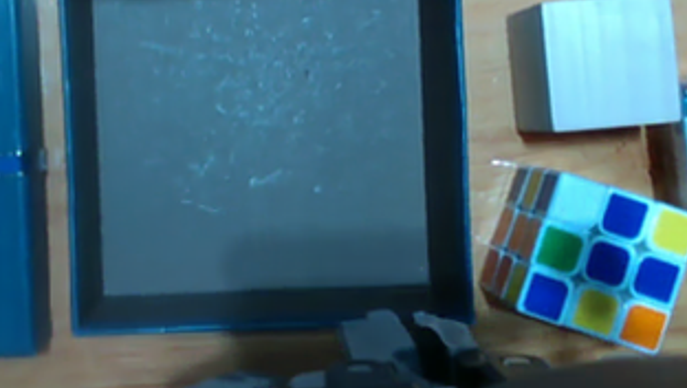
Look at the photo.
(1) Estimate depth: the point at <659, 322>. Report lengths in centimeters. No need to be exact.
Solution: Approx. 39 cm.
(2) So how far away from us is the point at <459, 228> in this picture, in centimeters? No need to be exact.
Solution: Approx. 38 cm.
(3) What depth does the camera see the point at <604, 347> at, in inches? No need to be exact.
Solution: Approx. 18 in.
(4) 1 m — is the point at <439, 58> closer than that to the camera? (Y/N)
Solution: Y.
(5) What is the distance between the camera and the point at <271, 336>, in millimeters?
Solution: Approx. 436 mm.
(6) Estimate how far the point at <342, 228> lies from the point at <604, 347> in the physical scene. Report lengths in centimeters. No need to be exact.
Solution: Approx. 12 cm.
